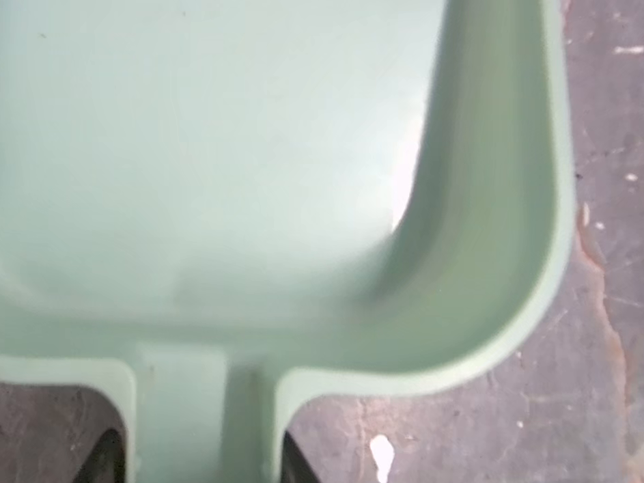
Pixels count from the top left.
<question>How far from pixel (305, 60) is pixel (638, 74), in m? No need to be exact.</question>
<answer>~0.09 m</answer>
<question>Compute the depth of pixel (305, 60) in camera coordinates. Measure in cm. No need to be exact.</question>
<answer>~11 cm</answer>
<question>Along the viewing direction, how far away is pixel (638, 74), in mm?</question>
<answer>~140 mm</answer>
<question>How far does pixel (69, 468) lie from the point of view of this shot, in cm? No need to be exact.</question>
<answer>~11 cm</answer>
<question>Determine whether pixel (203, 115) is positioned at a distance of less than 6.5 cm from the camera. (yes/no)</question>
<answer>no</answer>
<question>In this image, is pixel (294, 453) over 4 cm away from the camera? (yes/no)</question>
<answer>yes</answer>
